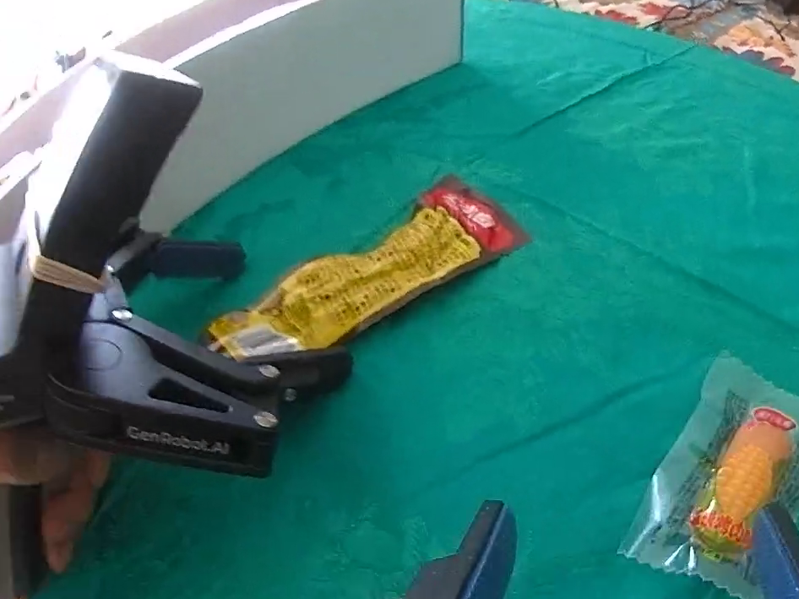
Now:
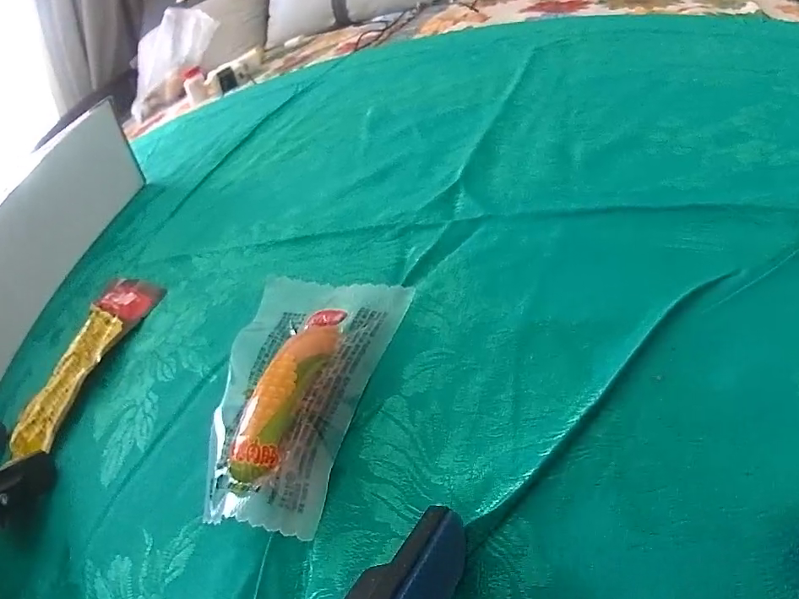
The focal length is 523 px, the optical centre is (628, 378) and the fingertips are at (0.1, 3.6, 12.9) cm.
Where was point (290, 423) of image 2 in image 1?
[762, 513]
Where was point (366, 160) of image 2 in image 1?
[759, 223]
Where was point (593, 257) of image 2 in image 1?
out of view
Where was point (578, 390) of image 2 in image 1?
out of view
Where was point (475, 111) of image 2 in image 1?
out of view
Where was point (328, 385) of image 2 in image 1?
[789, 490]
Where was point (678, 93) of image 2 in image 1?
out of view
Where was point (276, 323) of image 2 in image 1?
[724, 398]
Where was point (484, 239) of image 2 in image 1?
out of view
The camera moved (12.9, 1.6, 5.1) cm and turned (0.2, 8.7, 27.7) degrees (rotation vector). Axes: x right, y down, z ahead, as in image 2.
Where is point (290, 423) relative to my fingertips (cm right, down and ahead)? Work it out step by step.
In image 1: (762, 513)
Lens distortion: too large to triangulate
Depth by eye ≈ 12.2 cm
Right of the camera ≈ -9.3 cm
Down from the camera ≈ 1.2 cm
From the fingertips = (right, down, depth) − fingertips = (-9.3, 1.2, 12.2) − (0.1, 3.6, 12.9) = (-9.4, -2.4, -0.7) cm
Is that point where the fingertips would close? no
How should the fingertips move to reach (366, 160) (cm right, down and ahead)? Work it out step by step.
In image 1: (759, 223)
Lens distortion: too large to triangulate
Depth by eye ≈ 24.4 cm
Right of the camera ≈ -14.4 cm
Down from the camera ≈ -12.0 cm
From the fingertips = (right, down, depth) − fingertips = (-14.4, -12.0, 24.4) − (0.1, 3.6, 12.9) = (-14.5, -15.6, 11.5) cm
Is that point where the fingertips would close? no
